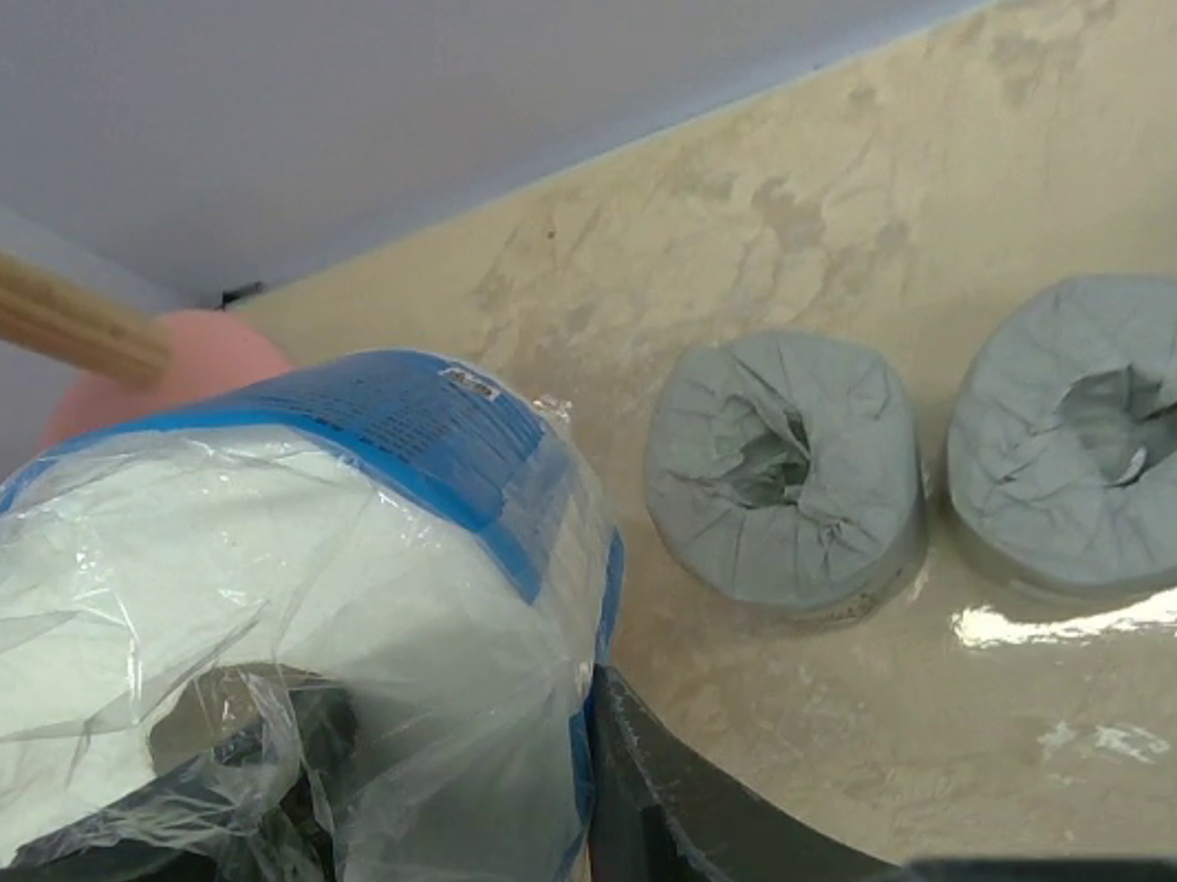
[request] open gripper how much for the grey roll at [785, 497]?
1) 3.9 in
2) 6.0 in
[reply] 1
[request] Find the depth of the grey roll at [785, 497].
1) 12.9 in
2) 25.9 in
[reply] 1
